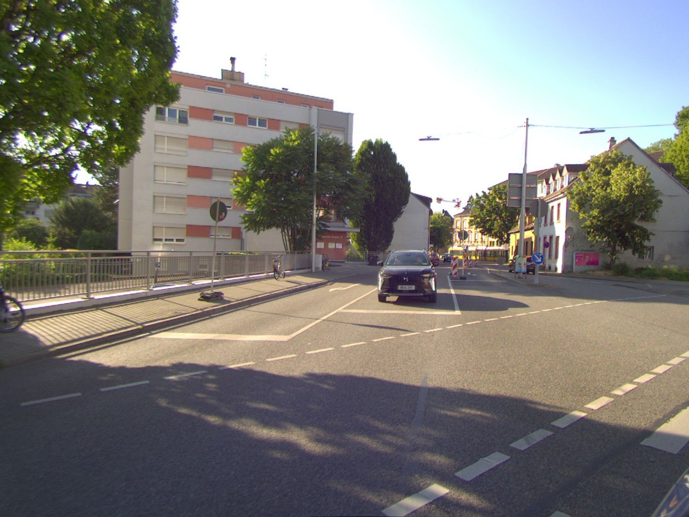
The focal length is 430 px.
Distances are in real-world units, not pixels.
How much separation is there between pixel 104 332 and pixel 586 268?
38.5 m

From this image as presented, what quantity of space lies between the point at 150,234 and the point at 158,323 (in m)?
34.4

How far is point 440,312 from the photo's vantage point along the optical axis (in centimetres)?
1076

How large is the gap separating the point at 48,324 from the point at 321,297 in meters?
7.84

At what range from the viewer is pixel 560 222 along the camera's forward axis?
4032cm

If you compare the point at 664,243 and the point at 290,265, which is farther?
the point at 664,243

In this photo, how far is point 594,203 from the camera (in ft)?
115

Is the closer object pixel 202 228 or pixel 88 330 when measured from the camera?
pixel 88 330

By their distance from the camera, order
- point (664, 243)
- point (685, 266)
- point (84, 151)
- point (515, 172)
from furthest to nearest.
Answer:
1. point (664, 243)
2. point (685, 266)
3. point (515, 172)
4. point (84, 151)

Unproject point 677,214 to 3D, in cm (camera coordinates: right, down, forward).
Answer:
(2862, -361, 3566)

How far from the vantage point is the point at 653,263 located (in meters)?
32.8

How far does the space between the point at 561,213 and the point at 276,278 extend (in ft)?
104

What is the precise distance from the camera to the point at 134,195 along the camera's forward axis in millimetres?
39882

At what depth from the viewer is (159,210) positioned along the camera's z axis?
40.9 m

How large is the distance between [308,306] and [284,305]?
2.56 feet

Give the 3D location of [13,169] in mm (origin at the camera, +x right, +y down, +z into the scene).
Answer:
(-6208, -1609, 8274)

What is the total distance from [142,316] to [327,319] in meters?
4.09

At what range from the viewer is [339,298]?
559 inches

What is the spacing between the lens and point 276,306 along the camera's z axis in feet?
41.0

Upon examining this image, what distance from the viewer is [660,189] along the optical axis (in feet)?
118

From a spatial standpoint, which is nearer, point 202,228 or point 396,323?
point 396,323

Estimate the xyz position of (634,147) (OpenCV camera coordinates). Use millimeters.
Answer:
(25278, -9259, 36272)

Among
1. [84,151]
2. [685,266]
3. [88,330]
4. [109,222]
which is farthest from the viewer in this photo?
[109,222]
